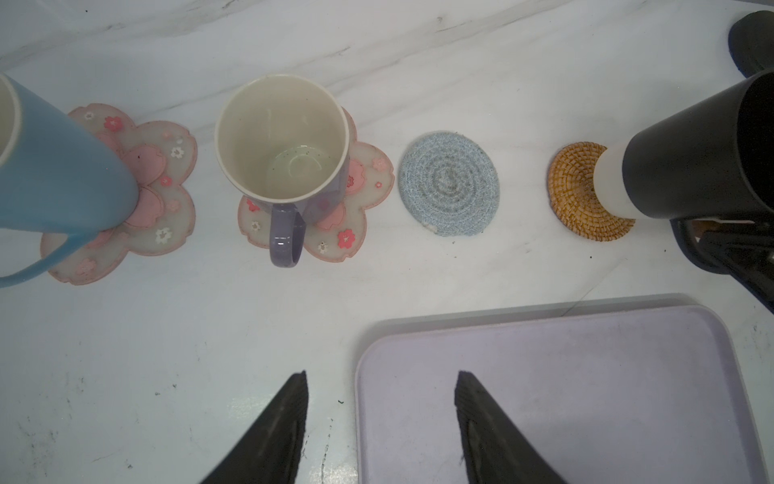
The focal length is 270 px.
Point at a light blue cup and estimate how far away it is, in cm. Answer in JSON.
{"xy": [63, 167], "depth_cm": 17.0}
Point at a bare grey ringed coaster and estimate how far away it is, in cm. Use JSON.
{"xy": [448, 183], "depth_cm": 28.0}
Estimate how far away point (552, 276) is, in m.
0.280
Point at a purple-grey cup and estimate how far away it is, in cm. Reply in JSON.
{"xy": [284, 142], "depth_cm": 25.2}
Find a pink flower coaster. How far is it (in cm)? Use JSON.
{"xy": [167, 167], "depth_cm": 25.3}
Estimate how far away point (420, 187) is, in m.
0.276
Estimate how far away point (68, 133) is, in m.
0.175
